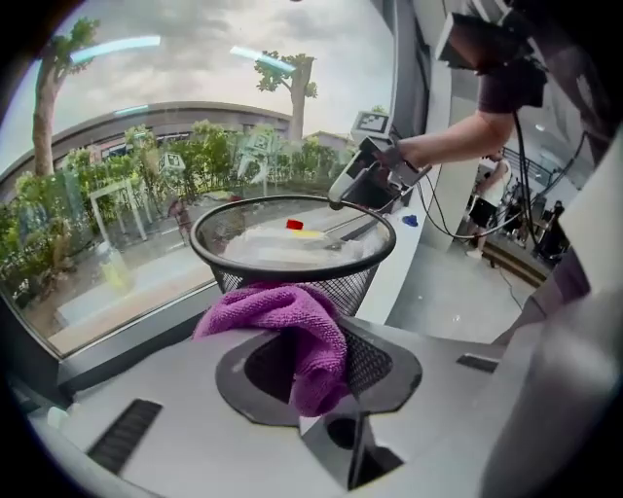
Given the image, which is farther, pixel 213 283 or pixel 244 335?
pixel 213 283

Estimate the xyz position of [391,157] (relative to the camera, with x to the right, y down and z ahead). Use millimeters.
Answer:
(116, -137, 184)

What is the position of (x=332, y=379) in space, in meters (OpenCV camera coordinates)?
(0.012, 0.089, 0.079)

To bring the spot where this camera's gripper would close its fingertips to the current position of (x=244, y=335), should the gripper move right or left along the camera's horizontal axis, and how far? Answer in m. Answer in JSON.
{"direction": "left", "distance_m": 0.048}

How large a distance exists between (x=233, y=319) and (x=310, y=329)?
0.156ft

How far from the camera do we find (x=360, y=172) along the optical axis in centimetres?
20.0

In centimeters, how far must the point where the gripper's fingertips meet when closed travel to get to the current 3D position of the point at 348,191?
18.2

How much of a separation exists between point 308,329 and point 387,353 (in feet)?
0.152

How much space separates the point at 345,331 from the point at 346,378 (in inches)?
1.58

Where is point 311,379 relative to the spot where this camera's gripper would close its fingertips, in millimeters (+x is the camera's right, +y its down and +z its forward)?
(-9, 40, -26)

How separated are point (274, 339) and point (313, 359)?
0.100 ft

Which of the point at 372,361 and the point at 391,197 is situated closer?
the point at 372,361

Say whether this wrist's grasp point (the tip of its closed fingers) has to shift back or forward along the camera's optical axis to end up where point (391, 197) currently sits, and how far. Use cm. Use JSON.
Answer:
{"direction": "forward", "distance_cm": 13.4}

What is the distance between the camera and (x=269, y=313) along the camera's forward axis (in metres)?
0.083

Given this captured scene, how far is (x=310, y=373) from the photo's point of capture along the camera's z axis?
0.272 feet

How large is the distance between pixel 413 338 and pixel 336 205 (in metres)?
0.202

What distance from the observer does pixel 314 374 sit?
82 millimetres

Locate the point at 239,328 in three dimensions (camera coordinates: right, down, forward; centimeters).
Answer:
(-4.6, 5.0, 7.9)

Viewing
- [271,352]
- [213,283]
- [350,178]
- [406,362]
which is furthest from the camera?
[213,283]

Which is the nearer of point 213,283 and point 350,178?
point 350,178

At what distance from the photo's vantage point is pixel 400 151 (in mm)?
190

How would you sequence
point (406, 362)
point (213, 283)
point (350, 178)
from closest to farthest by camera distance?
point (406, 362) → point (350, 178) → point (213, 283)

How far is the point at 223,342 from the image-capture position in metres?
0.063

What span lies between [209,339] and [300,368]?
0.209 ft

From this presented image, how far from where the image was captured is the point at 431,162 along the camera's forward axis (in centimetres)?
20.0

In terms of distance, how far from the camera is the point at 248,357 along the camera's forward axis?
5.7cm

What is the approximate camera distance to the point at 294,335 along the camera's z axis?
0.296 ft
